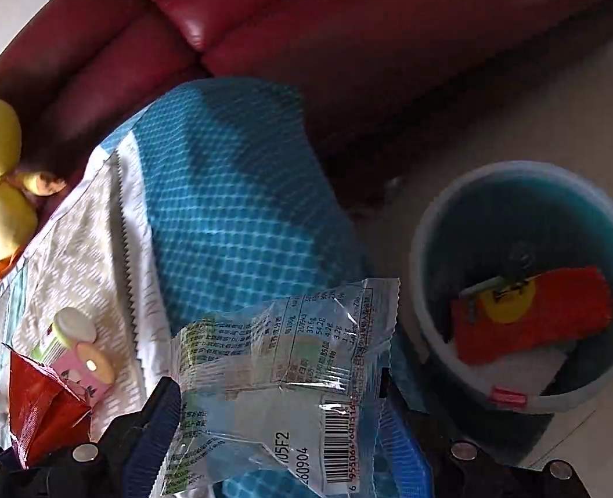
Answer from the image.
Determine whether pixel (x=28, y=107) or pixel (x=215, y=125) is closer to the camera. pixel (x=215, y=125)
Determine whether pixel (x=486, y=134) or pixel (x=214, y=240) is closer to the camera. pixel (x=214, y=240)
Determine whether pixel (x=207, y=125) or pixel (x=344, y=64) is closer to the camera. pixel (x=207, y=125)
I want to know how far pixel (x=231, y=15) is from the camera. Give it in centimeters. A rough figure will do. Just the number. 85
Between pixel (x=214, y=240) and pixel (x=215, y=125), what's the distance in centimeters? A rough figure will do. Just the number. 16
